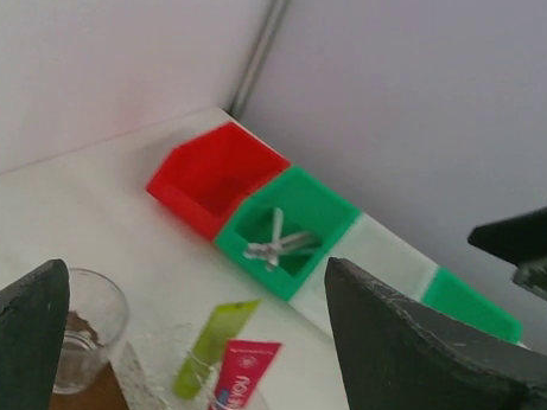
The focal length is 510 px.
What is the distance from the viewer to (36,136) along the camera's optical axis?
0.63 meters

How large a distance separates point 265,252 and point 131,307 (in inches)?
6.74

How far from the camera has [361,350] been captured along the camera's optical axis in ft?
0.39

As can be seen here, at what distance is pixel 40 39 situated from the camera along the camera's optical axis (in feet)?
1.77

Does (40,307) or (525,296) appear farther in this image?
(525,296)

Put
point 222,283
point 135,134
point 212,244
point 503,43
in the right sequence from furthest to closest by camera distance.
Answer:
point 135,134 > point 503,43 > point 212,244 > point 222,283

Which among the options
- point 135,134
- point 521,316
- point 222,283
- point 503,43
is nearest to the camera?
point 222,283

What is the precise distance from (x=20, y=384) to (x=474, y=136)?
0.79 meters

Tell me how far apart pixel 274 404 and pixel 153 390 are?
0.17 metres

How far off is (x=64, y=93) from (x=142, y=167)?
0.17 meters

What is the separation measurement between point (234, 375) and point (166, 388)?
4.72 inches

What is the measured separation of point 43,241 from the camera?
57.3 cm

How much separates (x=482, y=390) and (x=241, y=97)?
0.94m

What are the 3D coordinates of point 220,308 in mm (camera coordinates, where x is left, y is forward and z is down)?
(45, 420, 86)

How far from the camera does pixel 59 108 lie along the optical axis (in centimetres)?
63.3

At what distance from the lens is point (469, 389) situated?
7.4cm

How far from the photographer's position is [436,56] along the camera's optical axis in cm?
78.6

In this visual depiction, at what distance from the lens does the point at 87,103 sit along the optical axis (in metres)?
0.67

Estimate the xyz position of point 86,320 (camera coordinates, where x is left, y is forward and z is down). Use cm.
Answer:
(17.3, 45.0, 10.7)

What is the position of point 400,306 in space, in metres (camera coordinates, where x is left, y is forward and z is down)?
(-0.025, 0.107, 0.020)

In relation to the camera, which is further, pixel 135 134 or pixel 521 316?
pixel 521 316

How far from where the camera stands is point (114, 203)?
2.186 ft
